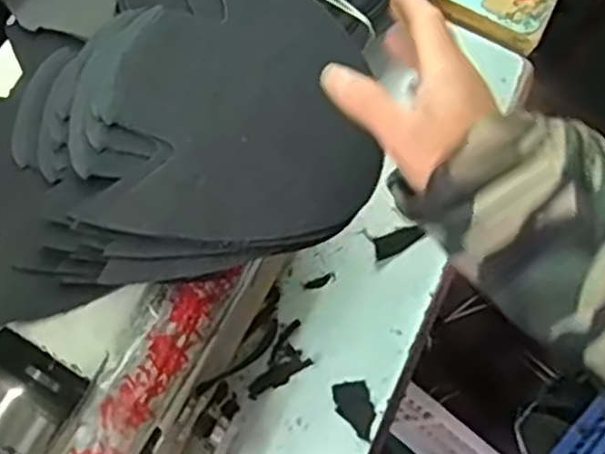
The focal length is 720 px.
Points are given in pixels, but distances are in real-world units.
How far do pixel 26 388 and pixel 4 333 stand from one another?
0.108ft

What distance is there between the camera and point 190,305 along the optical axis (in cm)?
43.1

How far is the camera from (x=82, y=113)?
0.409 meters

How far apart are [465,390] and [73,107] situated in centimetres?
86.7

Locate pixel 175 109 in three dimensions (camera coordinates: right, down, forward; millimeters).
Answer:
(-75, -69, 408)

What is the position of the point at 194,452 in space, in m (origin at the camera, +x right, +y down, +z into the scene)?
(-0.081, 0.160, 0.543)

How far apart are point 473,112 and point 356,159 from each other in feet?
0.301

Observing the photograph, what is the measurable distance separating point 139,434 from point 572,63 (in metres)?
1.516

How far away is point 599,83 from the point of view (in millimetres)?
1681

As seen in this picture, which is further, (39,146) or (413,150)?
(39,146)

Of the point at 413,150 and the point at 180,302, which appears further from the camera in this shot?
the point at 180,302

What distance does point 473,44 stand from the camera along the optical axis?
69.3 centimetres

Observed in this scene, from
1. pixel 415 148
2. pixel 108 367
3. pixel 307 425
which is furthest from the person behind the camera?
pixel 307 425

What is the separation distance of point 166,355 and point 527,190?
8.50 inches

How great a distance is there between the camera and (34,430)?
0.398 m

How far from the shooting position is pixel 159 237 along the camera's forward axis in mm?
387

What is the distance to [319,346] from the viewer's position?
582 millimetres

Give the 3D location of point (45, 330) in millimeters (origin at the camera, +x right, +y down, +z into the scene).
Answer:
(-148, 58, 409)

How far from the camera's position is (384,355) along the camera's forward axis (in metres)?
0.589

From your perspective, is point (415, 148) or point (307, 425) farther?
point (307, 425)

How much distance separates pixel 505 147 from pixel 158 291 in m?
0.211

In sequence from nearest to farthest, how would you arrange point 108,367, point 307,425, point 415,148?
point 415,148, point 108,367, point 307,425

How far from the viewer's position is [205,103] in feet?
1.347
